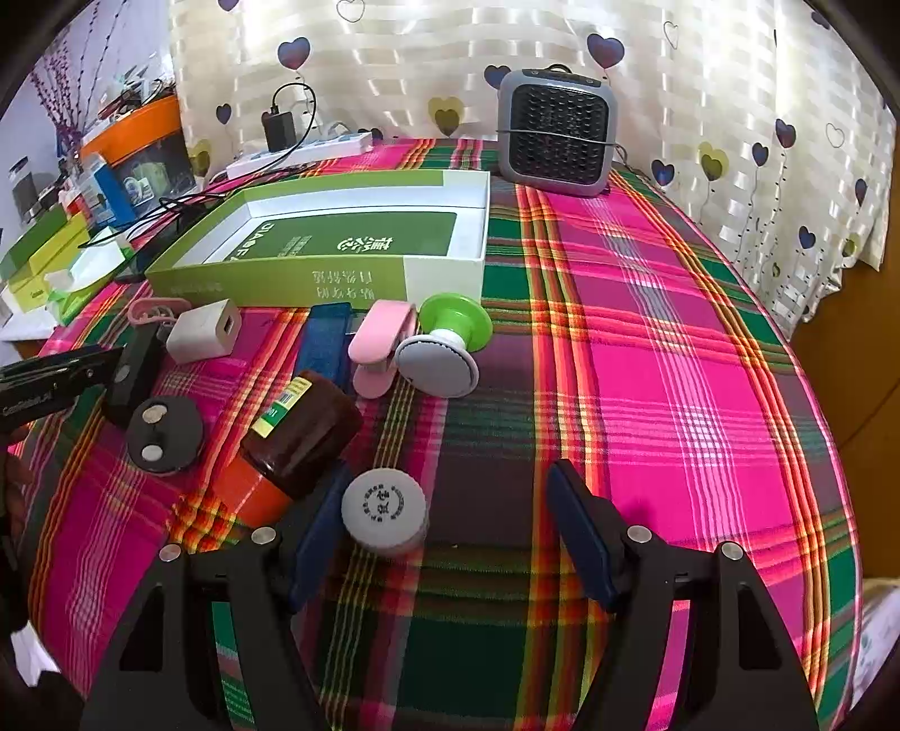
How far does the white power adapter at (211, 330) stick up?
1.9 cm
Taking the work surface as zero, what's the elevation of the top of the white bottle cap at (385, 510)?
1.8 cm
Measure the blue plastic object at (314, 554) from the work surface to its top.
3.8 cm
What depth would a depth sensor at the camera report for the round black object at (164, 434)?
11.4 cm
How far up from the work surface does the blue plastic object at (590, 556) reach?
3.9 cm
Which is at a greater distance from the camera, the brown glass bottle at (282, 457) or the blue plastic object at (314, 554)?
the brown glass bottle
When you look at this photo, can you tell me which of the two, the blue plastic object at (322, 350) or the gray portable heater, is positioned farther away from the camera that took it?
the gray portable heater
